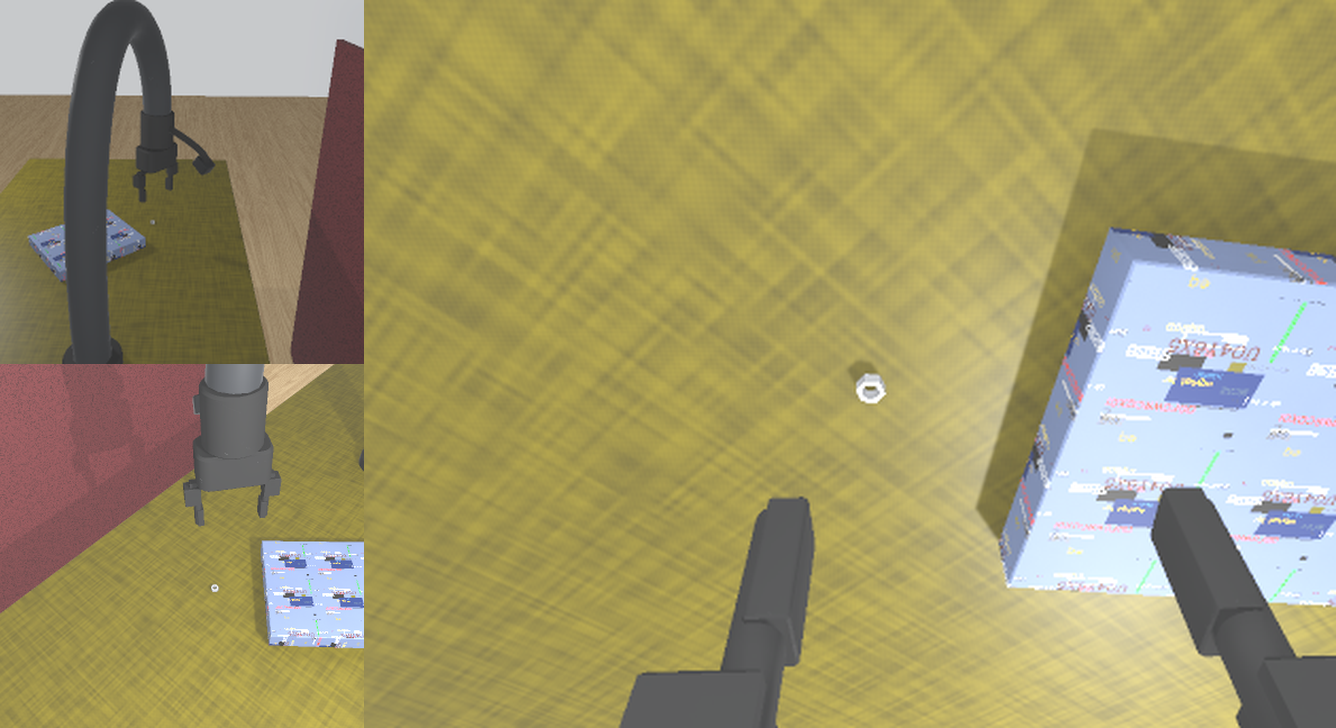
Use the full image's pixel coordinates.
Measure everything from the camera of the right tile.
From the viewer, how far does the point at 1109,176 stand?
191 mm

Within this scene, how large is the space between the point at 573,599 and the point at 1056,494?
24.3 centimetres

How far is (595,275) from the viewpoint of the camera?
220mm

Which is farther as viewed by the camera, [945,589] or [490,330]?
[945,589]

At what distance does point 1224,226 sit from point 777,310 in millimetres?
154

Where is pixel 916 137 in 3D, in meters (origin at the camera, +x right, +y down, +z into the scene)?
(0.021, -0.068, 0.187)

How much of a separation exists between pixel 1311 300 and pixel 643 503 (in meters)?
0.27

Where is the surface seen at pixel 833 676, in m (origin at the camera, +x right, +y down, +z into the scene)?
(-0.007, 0.178, 0.372)

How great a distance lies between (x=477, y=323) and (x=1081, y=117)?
21.4 cm

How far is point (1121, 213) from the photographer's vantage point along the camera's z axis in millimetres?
198

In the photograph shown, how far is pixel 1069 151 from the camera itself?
187mm

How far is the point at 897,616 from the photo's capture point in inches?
13.23

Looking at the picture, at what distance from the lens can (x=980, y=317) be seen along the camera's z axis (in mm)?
224

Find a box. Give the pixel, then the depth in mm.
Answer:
[1297, 418], 215 mm

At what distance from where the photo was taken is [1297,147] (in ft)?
0.60

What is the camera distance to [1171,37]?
16.6 centimetres

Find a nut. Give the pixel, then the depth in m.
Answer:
(870, 393), 0.244 m
